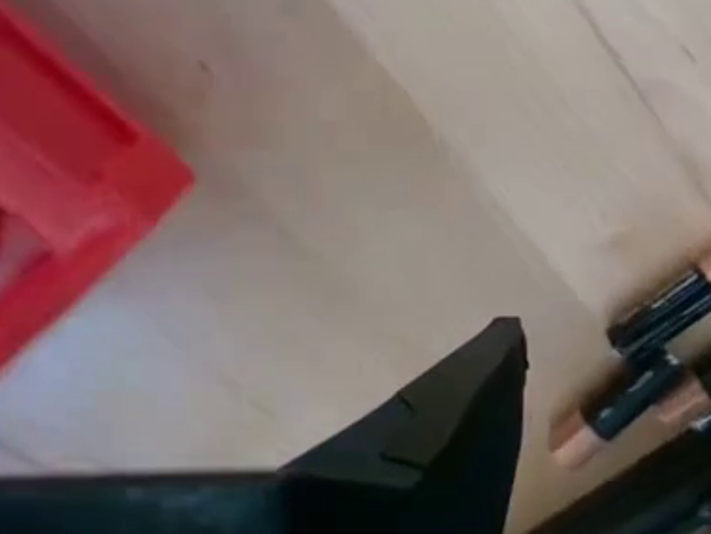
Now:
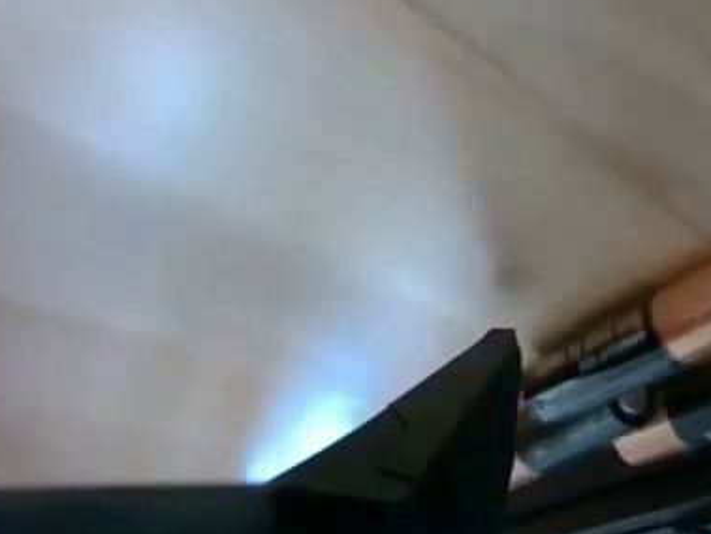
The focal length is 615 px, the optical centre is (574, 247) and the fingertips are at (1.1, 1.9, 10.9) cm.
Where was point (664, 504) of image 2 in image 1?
[689, 481]
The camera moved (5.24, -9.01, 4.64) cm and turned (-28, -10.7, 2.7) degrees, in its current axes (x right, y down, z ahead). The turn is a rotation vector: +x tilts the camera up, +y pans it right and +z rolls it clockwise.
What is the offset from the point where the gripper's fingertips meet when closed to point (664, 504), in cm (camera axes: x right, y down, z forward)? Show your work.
Match in image 1: (689, 481)
Lens distortion: small
Corrected for the turn = (689, 481) rotated by (28, 10.7, -2.7) degrees = (809, 164)
Shift in y = 164 - 504 = -340 px
Pixels from centre = 164 - 247 = -83 px
Depth = (focal length · move down - pixels from centre · move ahead) / shift = (615 · (-9.01) - (-83) · 4.64) / (-340) = (-5541.15 - (-385.12)) / (-340) = -5156.03 / (-340) = 15.2 cm
Right of the camera = (x - centre x) · depth / focal length = (664 - 574) · 15.2 / 615 = 2.2 cm
Down from the camera = (y - centre y) · depth / focal length = (504 - 247) · 15.2 / 615 = 6.4 cm
From the fingertips = (right, down, depth) - fingertips = (2.2, 6.4, 15.2) - (1.1, 1.9, 10.9) = (1.1, 4.5, 4.3) cm
Between the fingers? no
